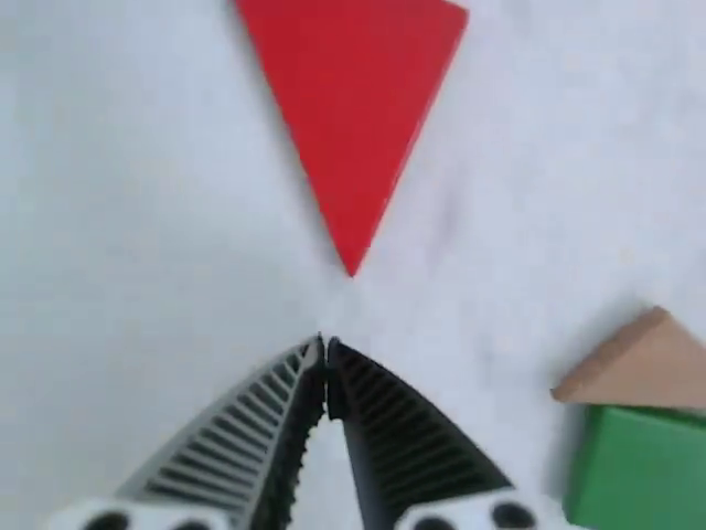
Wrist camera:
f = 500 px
the depth at the surface at [67, 28]?
A: 58 millimetres
B: 27 millimetres
C: 126 millimetres
D: 270 millimetres
C
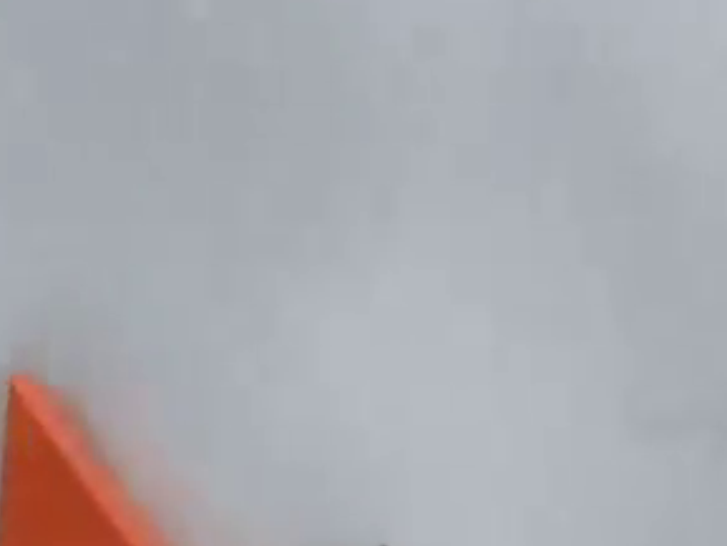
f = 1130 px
the depth at the surface at [164, 242]?
A: 291 millimetres
B: 99 millimetres
C: 58 millimetres
D: 170 millimetres
D
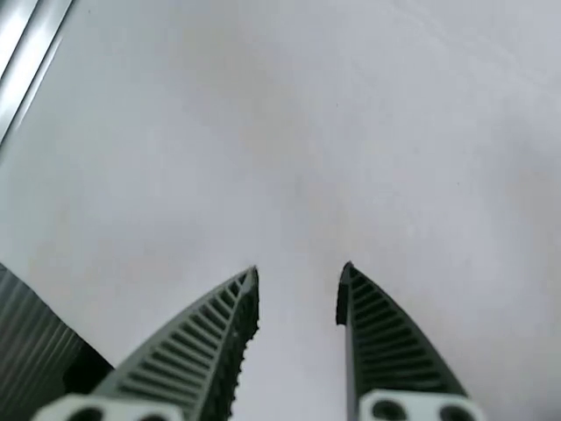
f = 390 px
the depth at the surface at [21, 357]?
A: 115 millimetres
B: 217 millimetres
C: 412 millimetres
D: 61 millimetres
C
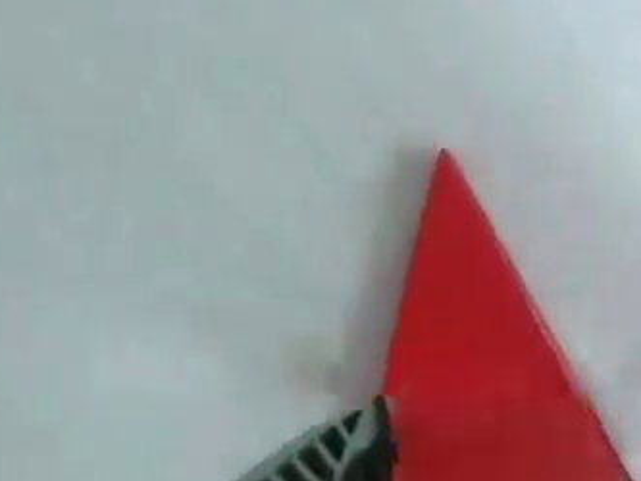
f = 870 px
the depth at the surface at [249, 91]?
A: 126 millimetres
B: 59 millimetres
C: 28 millimetres
A
